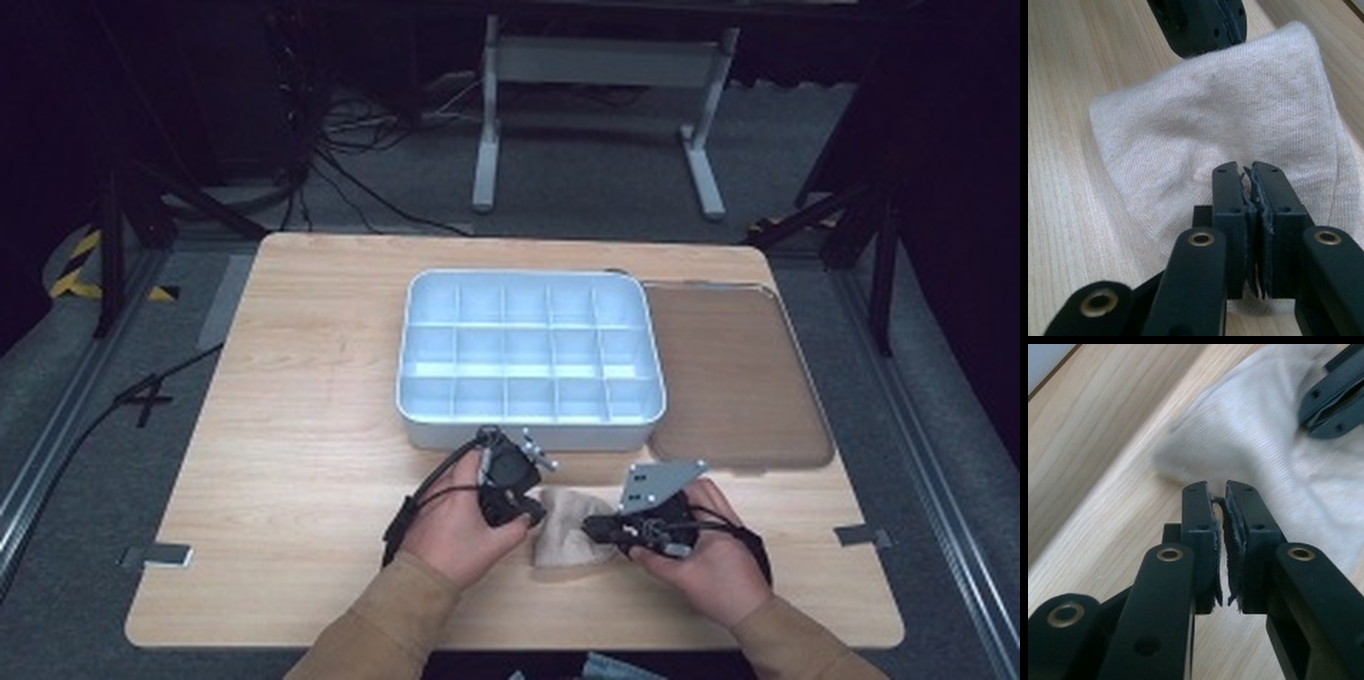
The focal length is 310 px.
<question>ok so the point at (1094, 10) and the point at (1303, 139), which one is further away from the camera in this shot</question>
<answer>the point at (1094, 10)</answer>
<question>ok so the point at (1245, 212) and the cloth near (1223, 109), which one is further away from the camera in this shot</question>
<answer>the cloth near (1223, 109)</answer>
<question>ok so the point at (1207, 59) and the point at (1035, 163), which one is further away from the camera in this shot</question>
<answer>the point at (1035, 163)</answer>
